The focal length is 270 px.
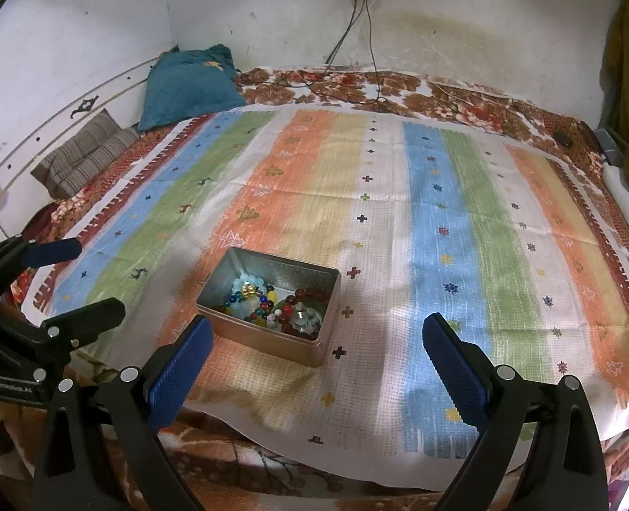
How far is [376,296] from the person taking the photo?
0.33 meters

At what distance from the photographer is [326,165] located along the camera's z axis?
0.53 m

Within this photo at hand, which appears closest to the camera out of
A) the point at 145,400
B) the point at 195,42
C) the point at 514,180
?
the point at 145,400

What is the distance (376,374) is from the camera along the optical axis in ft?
0.85

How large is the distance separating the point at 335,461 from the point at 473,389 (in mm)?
167

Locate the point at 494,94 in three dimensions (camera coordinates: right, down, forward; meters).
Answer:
(0.720, -0.644, 0.746)

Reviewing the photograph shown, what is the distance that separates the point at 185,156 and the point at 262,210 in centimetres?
34.6

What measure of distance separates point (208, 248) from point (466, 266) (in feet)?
1.28

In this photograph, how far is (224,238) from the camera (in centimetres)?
40.3

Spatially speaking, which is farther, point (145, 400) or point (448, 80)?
point (448, 80)

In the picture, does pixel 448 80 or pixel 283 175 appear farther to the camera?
pixel 448 80

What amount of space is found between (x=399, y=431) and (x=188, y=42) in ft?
4.99

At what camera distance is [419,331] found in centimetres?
29.1

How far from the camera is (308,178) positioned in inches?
19.87

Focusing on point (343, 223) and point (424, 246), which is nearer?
point (424, 246)

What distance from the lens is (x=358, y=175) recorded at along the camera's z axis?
502 mm

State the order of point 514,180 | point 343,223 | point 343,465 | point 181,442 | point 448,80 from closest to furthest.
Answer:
point 181,442 → point 343,465 → point 343,223 → point 514,180 → point 448,80

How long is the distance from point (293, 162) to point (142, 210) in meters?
0.34

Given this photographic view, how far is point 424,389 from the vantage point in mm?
247

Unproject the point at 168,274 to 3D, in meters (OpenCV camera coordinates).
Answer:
(-0.219, 0.030, 0.357)

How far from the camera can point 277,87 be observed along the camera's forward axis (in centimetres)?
85.9

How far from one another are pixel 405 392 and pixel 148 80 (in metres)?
1.32

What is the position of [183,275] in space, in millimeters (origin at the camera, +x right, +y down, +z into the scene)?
(-190, 31, 355)
